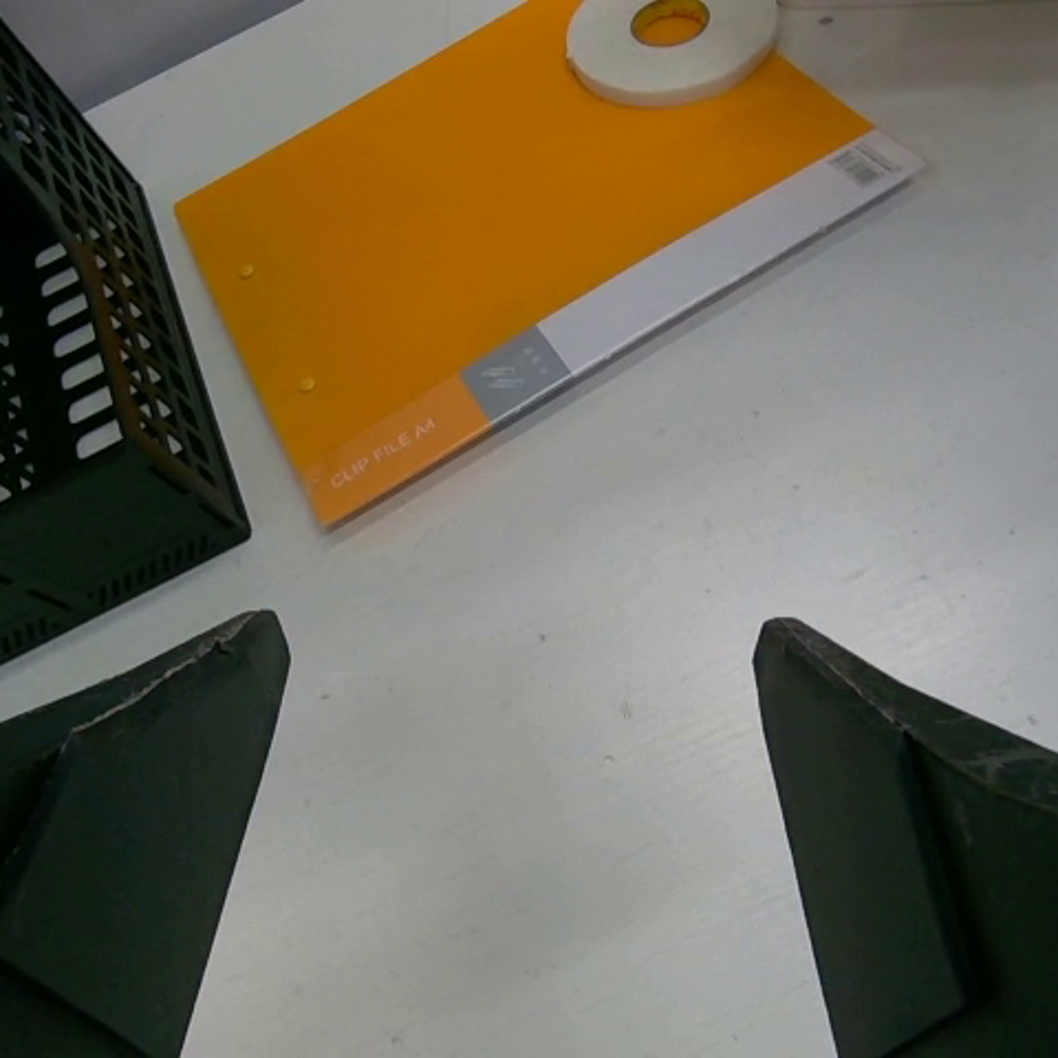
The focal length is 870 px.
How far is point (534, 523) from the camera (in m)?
0.372
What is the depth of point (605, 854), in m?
0.315
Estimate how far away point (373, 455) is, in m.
0.387
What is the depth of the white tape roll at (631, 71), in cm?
45.4
